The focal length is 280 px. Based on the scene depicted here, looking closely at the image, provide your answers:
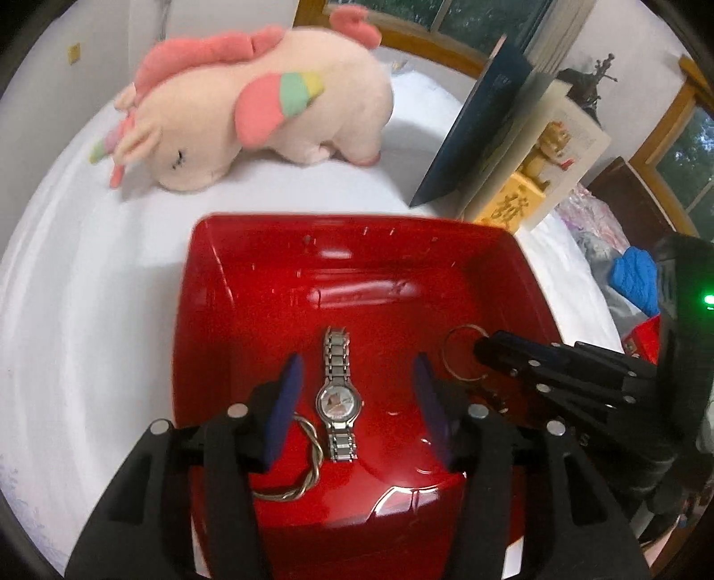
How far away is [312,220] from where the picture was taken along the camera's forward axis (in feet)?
0.559

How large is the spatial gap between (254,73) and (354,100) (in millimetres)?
100

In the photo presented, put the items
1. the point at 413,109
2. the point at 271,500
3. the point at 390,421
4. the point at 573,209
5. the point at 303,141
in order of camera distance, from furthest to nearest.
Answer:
the point at 573,209
the point at 413,109
the point at 303,141
the point at 390,421
the point at 271,500

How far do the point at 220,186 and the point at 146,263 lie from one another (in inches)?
4.39

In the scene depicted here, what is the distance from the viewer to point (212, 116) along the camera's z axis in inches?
6.19

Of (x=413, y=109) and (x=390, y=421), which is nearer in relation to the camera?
(x=390, y=421)

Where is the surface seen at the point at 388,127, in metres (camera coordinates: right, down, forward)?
(0.050, -0.278, 0.397)

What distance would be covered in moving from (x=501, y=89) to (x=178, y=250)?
0.329m

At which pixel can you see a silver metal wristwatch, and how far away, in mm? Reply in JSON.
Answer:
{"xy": [338, 402], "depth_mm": 168}

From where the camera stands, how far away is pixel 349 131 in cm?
25.0

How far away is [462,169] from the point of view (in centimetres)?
28.3

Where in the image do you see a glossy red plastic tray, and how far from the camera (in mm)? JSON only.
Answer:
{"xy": [250, 286], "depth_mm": 201}

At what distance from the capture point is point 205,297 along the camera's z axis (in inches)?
6.04

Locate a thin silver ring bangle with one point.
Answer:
[449,357]

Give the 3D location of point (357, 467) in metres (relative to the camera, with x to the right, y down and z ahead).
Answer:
(0.000, 0.116, 0.156)

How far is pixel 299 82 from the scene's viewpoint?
169 millimetres

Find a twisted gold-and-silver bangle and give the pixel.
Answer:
[308,455]

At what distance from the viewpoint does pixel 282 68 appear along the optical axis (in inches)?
6.55

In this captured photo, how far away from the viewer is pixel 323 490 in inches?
5.61

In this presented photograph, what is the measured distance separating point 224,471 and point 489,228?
0.766ft

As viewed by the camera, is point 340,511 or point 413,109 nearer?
point 340,511

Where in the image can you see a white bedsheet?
(89, 277)
